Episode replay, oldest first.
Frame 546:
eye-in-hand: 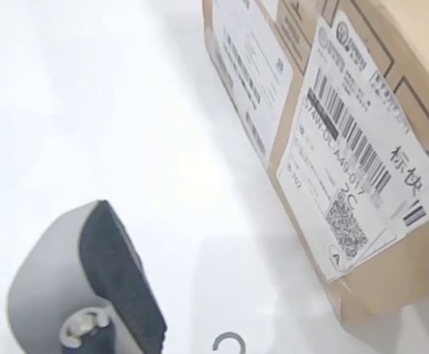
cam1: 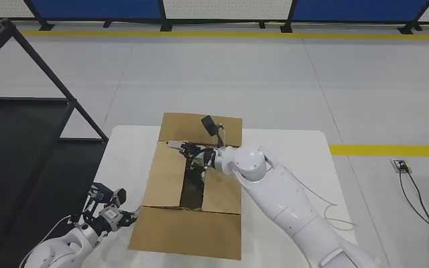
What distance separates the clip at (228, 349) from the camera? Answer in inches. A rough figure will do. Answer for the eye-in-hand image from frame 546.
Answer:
It's 8 inches away.
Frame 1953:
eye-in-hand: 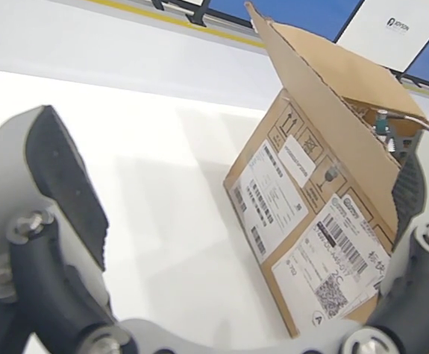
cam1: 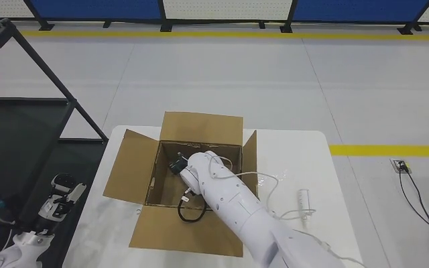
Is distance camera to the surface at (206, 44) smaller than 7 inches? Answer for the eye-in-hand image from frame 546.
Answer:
No
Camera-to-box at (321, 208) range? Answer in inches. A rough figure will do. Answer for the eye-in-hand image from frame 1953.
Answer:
It's about 13 inches away.
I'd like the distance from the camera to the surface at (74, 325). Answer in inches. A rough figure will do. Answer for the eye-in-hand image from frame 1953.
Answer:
I'd say 3 inches.
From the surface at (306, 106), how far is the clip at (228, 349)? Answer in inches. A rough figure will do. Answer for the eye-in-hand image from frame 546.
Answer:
Close to 6 inches.
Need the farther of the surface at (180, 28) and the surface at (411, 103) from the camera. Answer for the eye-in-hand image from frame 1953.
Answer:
The more distant is the surface at (180, 28).
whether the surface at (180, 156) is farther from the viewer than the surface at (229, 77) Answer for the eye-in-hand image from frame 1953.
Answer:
No
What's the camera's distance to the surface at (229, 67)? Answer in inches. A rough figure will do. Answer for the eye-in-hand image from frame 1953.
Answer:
The camera is 89 inches from the surface at (229, 67).
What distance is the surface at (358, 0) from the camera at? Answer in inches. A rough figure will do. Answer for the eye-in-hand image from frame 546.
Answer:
Roughly 5 inches.
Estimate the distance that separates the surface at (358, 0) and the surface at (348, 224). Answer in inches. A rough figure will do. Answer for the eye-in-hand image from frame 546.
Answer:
Estimated: 4 inches.
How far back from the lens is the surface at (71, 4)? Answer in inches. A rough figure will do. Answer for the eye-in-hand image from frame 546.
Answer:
Somewhere near 13 inches.
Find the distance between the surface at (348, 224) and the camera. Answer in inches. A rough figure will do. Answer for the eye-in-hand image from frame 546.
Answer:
Approximately 7 inches.
